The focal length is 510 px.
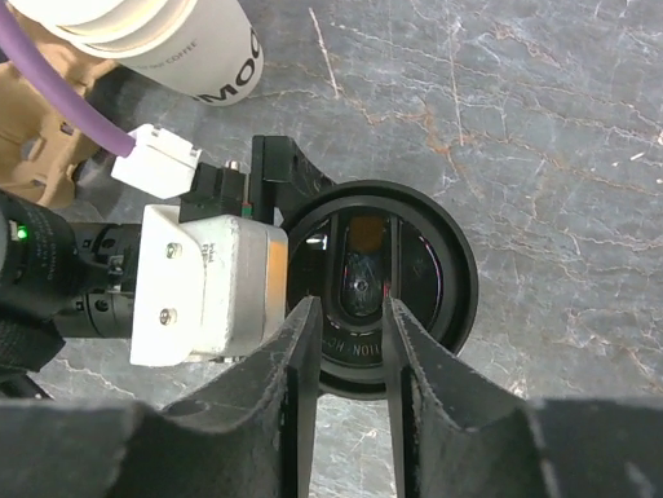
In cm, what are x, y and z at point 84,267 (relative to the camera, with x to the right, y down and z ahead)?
(-10.3, 0.8, 21.7)

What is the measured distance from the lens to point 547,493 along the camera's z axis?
4.0cm

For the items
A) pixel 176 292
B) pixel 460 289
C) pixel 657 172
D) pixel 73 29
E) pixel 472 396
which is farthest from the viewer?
pixel 657 172

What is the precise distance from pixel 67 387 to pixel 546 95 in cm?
38.3

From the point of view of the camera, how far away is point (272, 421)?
8.1 centimetres

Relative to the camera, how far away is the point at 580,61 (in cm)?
30.1

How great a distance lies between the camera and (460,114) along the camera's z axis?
1.041 feet

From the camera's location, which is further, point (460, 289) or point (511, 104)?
point (511, 104)

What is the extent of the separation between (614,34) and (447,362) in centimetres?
29.5

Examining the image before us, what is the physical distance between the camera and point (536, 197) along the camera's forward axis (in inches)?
11.88

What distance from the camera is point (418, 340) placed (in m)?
0.109

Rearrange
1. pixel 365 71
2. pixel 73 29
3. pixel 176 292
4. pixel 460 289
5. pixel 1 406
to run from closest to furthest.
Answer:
pixel 1 406
pixel 176 292
pixel 460 289
pixel 73 29
pixel 365 71

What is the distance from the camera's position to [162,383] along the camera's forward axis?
1.163ft

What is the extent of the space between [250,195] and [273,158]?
20mm

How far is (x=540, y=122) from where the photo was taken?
30.4 centimetres

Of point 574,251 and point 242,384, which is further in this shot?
point 574,251

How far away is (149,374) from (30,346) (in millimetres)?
163

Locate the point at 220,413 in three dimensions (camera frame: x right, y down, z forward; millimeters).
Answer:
(-16, 23, 73)

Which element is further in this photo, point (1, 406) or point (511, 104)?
point (511, 104)

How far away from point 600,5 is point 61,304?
0.338m

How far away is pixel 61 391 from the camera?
1.227 feet

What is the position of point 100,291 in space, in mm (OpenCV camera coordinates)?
(-99, 18, 222)

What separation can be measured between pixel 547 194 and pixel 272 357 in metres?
0.252
